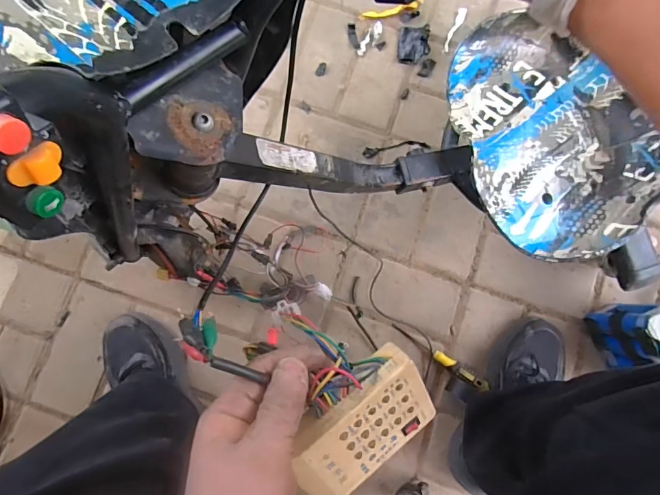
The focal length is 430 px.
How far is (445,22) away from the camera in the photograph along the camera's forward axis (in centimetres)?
75.4

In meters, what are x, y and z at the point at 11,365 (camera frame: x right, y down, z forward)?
(-0.489, 0.182, 0.667)

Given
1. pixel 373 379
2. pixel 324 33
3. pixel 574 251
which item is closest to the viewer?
pixel 373 379

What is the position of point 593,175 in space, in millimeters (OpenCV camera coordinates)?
(347, -95, 569)

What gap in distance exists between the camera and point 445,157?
0.554m

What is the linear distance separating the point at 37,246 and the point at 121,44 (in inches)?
24.14

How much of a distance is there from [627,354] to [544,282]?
0.483ft

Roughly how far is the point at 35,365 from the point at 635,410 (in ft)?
2.525

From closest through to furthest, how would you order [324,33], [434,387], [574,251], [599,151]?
1. [574,251]
2. [599,151]
3. [434,387]
4. [324,33]

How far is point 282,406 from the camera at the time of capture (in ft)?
0.791

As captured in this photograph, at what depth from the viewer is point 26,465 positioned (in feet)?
1.177

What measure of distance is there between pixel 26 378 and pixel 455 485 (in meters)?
0.674

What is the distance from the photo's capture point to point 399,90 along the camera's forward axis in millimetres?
740

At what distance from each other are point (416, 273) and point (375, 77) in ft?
1.128

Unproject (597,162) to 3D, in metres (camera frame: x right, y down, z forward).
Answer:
(0.360, -0.114, 0.578)

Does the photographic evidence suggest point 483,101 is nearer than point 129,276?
Yes

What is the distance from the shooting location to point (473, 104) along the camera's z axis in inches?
21.94

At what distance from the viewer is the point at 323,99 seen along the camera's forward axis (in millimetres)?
737

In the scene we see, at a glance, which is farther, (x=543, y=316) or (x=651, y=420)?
(x=543, y=316)

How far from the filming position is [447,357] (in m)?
0.664

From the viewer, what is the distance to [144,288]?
696 millimetres

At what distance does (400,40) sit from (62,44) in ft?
2.179

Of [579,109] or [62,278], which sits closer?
[579,109]
